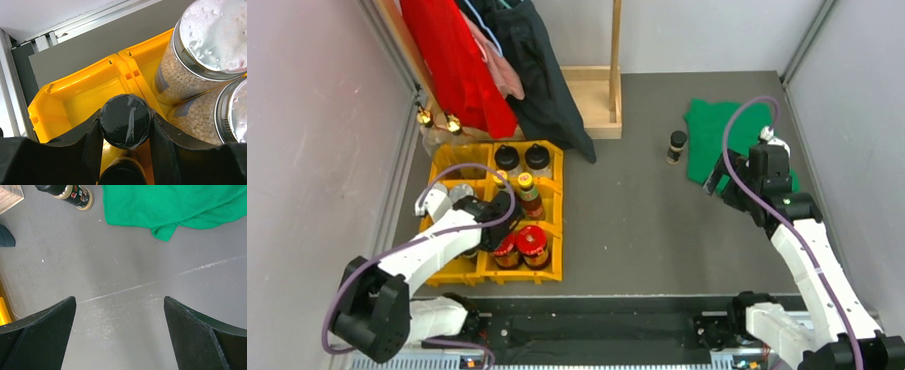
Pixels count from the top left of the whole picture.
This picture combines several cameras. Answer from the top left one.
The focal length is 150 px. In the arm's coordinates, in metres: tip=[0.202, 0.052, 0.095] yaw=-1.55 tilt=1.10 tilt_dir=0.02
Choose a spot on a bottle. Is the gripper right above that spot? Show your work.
Bottle: at (125, 121)
Where the gripper would land: (126, 112)
Gap right in the picture ≈ 0.000 m
Gap up in the picture ≈ -0.011 m
Picture right, in the arm's axes = (cos(yaw), sin(yaw)) = (cos(-1.55), sin(-1.55)) = (0.021, -1.000)
Picture up, in the arm's axes = (-sin(yaw), cos(yaw)) = (1.000, 0.021)
Move = gap right × picture right + gap up × picture up = 0.000 × (0.021, -1.000) + (-0.011) × (1.000, 0.021) = (-0.011, 0.000) m
Target = tip + move = (0.202, 0.052) + (-0.011, 0.000) = (0.191, 0.052) m
Length of the move = √((-0.011)² + 0.000²) = 0.011 m
Lined up (within 0.02 m)? 0.011 < 0.02, so yes
